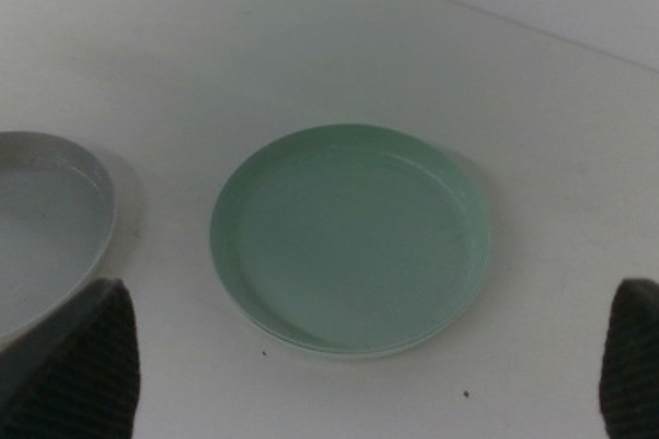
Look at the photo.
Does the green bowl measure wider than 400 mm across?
no
